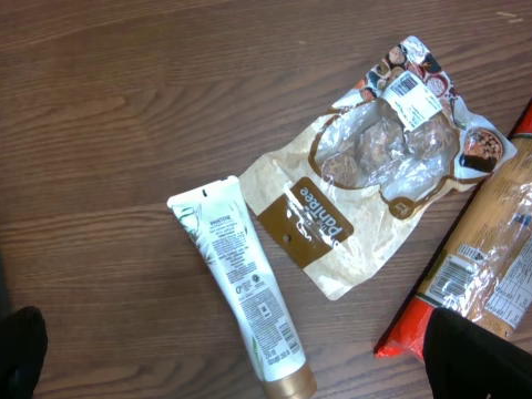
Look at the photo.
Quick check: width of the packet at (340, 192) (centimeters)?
The estimated width of the packet at (340, 192) is 13.3 cm.
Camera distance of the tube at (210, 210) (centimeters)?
Relative to the camera, the tube at (210, 210) sits at a depth of 34.5 cm.
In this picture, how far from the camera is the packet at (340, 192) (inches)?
Measured from the camera, the packet at (340, 192) is 13.2 in away.
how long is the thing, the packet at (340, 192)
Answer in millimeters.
In the real world, the longest dimension of the packet at (340, 192) is about 217 mm.
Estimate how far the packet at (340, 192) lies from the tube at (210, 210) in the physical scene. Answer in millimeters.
The 3D distance between the tube at (210, 210) and the packet at (340, 192) comes to 124 mm.
